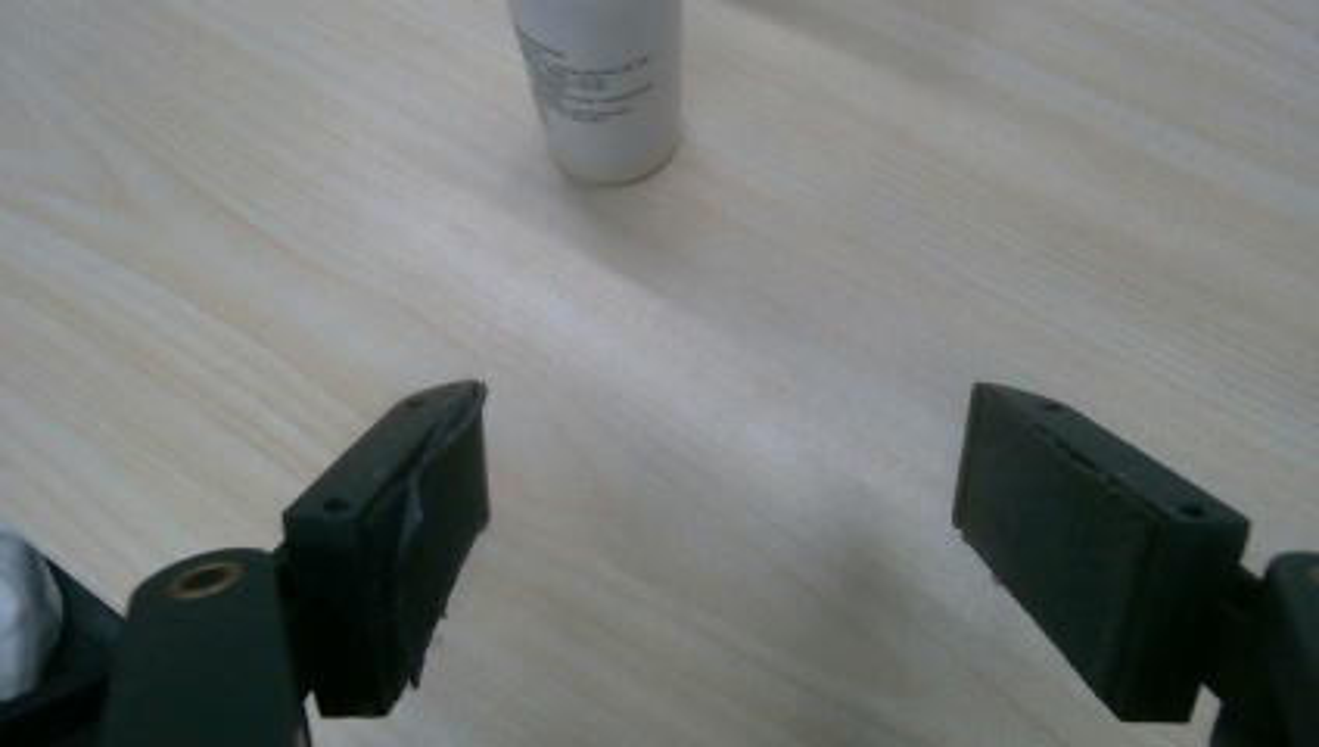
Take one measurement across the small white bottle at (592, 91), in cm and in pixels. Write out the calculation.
True size: about 2.8 cm
Edges: (533, 91), (679, 91)
Apparent size = 679 - 533 = 146 px
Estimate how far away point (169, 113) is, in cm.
15.7
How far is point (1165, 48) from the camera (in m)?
0.157
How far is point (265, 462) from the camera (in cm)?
12.9
